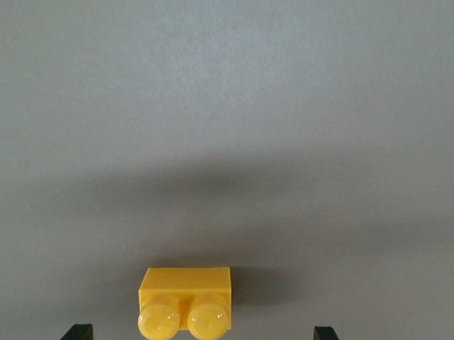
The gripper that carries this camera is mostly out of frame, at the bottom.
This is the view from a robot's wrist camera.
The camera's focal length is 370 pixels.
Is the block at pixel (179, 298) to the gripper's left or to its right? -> left
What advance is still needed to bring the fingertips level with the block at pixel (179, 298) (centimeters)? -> 9.1 centimetres
